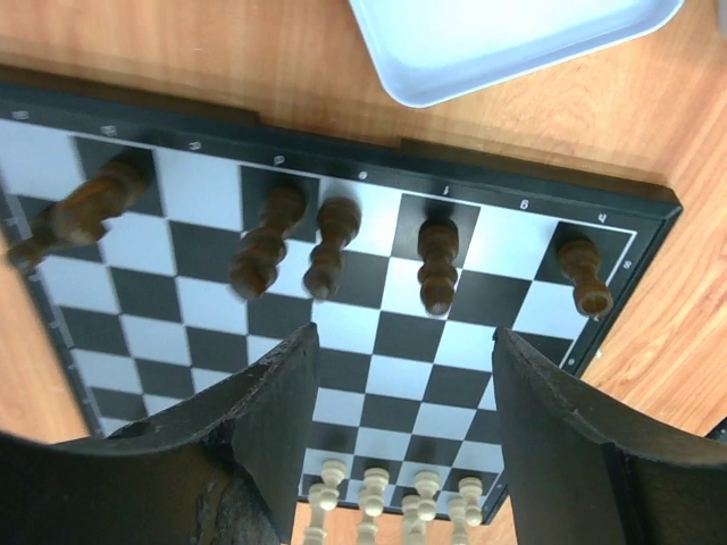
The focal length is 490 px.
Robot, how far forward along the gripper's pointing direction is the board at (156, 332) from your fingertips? approximately 5.4 cm
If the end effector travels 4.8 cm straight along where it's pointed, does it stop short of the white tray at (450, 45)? yes
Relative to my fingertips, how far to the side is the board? 12.8 cm left
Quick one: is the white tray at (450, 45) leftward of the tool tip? no
